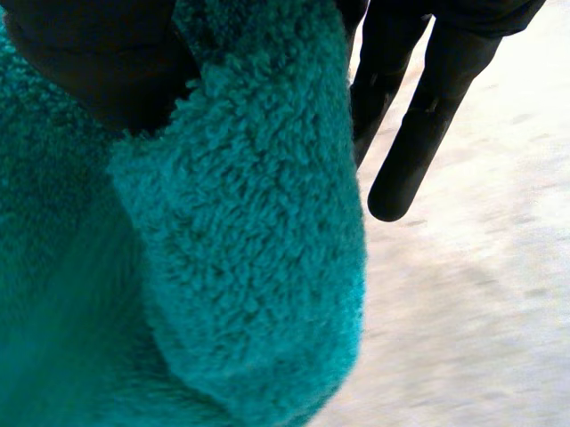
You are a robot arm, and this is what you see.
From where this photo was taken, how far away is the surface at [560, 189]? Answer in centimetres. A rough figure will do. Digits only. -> 54
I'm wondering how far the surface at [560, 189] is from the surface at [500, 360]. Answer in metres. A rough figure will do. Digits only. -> 0.29
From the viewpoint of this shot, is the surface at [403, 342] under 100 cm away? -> yes
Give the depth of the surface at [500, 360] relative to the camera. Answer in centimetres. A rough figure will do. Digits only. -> 46
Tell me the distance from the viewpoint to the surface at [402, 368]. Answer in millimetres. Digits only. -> 467
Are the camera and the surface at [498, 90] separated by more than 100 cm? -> no
